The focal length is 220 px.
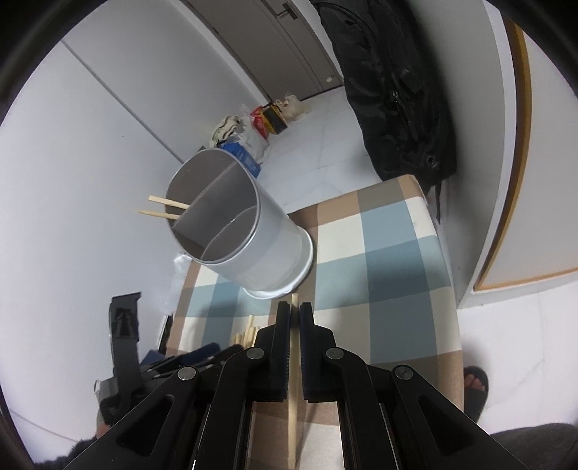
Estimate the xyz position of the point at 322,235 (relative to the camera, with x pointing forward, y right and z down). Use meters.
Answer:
(0.301, 0.036, -0.021)

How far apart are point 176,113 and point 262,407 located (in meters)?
1.672

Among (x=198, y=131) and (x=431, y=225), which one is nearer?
(x=431, y=225)

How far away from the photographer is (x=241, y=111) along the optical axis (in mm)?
1795

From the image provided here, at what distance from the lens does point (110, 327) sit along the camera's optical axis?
125 millimetres

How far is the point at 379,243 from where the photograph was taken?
0.246 meters

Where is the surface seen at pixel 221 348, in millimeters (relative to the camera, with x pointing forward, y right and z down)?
(284, -104, 138)

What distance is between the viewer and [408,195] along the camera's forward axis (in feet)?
0.839

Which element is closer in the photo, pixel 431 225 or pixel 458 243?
pixel 431 225

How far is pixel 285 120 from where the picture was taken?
1710mm

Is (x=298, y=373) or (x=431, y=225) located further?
(x=431, y=225)

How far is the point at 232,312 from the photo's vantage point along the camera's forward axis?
0.310 meters

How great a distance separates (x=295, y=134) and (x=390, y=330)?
167.0 centimetres

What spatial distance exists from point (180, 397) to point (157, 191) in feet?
4.265

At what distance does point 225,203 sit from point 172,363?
20.2 cm

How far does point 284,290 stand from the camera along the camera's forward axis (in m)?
0.265

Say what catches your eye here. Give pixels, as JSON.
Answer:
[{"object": "single chopstick", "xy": [293, 398]}]

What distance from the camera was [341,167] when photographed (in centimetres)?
105.0
